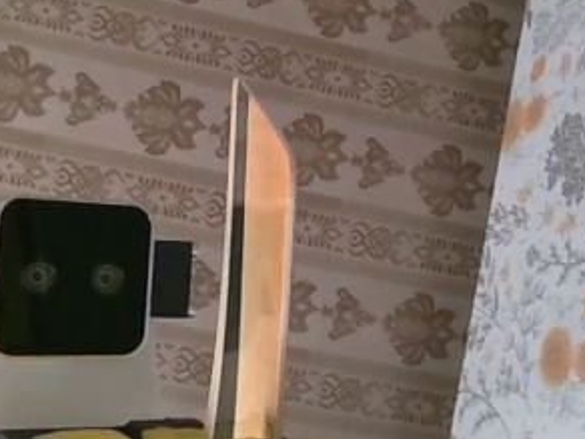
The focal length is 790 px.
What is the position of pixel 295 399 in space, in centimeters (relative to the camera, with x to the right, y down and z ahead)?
(0.2, 16.2, 71.6)

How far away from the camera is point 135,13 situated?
69.4 cm

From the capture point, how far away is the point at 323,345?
722 mm

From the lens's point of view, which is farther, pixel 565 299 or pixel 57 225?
pixel 565 299

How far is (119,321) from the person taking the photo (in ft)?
0.702

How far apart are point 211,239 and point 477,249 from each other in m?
0.253

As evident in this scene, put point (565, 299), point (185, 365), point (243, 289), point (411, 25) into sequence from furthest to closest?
point (411, 25) > point (185, 365) > point (565, 299) > point (243, 289)

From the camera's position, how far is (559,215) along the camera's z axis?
56.7 centimetres

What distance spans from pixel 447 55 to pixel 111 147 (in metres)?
0.328

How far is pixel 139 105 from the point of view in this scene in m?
0.694

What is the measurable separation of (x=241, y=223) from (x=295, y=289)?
0.618 meters

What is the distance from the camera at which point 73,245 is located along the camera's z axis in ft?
0.682

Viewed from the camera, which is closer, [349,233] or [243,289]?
[243,289]

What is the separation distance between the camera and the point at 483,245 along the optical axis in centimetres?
67.8

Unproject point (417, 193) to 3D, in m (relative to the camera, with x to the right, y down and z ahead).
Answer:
(0.117, -0.025, 0.740)

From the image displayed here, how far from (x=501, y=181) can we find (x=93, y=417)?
523 millimetres

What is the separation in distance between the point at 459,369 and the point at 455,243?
118mm

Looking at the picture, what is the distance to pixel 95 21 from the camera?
2.255ft

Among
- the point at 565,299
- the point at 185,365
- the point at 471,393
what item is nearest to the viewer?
the point at 565,299

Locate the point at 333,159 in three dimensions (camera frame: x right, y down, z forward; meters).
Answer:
(0.037, -0.056, 0.726)

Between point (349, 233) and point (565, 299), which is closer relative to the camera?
point (565, 299)

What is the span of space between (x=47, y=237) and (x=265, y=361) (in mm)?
121

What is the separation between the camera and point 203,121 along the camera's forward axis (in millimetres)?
704
